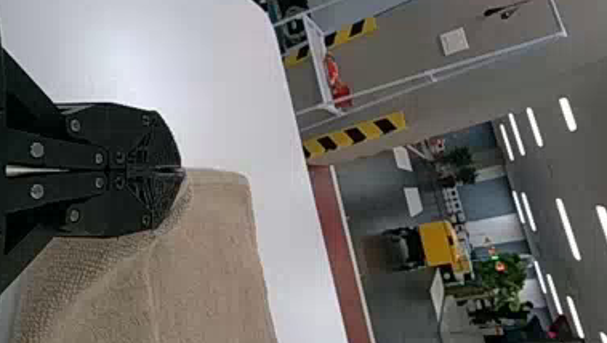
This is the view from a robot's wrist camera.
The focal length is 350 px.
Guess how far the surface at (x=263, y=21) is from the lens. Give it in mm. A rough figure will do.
535 millimeters

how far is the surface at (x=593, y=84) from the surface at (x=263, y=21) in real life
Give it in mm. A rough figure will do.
2357 millimeters

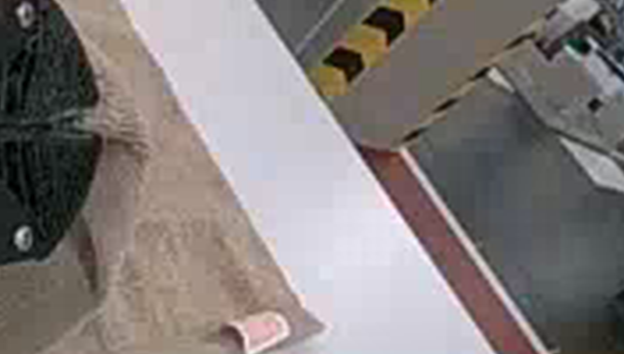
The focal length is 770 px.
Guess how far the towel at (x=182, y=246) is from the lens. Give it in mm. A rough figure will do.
347 millimeters

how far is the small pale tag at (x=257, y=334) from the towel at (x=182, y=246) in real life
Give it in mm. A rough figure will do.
51 millimeters

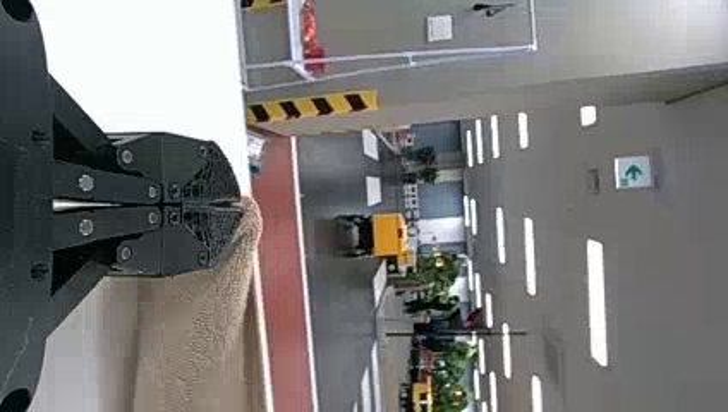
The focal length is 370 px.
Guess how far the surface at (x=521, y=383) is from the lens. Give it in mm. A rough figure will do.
7219 millimeters

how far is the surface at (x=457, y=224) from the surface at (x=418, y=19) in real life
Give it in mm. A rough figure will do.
9235 millimeters

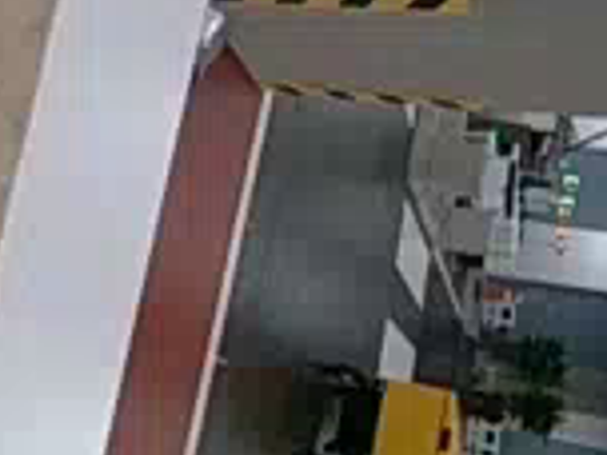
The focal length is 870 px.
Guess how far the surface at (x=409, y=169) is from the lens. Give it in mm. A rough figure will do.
6954 millimeters

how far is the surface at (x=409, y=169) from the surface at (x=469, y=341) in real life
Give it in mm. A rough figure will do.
6901 millimeters

